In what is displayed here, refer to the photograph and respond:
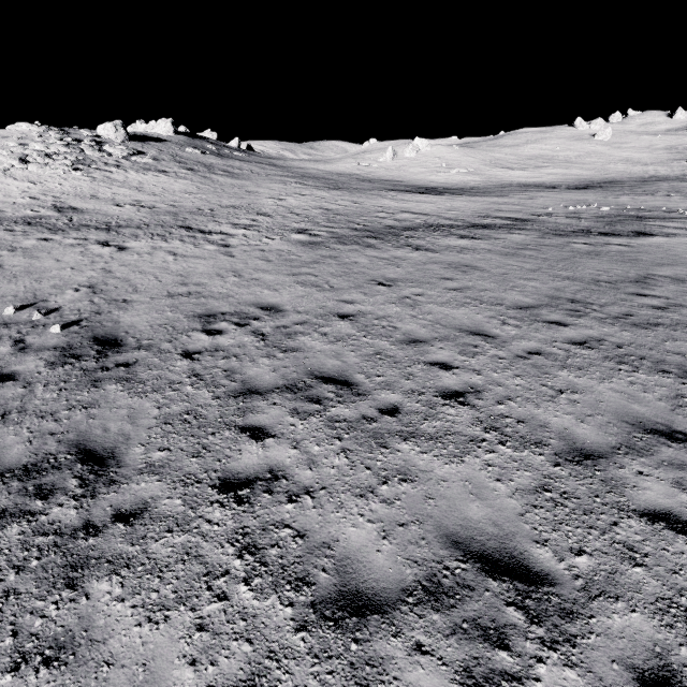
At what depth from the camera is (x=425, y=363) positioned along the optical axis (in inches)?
298

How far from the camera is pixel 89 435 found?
225 inches

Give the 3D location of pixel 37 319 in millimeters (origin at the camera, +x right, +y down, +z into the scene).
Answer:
(-8573, -676, 9609)

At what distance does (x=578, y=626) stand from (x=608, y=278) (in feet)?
40.8

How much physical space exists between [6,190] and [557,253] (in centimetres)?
3526

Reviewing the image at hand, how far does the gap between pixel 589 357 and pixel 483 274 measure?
582cm

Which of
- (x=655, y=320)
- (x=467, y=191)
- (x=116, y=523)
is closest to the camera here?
(x=116, y=523)

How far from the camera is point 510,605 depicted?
3.57m

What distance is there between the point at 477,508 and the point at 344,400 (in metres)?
2.83

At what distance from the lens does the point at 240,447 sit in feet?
18.0

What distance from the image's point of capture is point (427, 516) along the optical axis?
175 inches

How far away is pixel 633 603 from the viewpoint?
141 inches

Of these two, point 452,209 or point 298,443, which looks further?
point 452,209

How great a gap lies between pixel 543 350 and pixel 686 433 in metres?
2.85

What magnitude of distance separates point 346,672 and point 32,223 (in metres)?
25.4

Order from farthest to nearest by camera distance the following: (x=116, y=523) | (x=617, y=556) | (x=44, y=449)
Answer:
(x=44, y=449), (x=116, y=523), (x=617, y=556)

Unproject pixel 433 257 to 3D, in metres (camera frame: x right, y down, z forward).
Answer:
(3.85, -3.71, 14.76)

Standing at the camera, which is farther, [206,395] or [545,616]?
[206,395]

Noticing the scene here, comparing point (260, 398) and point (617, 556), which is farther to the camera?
point (260, 398)

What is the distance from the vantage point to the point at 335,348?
816 cm

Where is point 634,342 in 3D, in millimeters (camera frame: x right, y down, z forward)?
(7026, -13, 8281)

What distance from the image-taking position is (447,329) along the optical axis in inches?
354

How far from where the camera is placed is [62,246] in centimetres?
1602
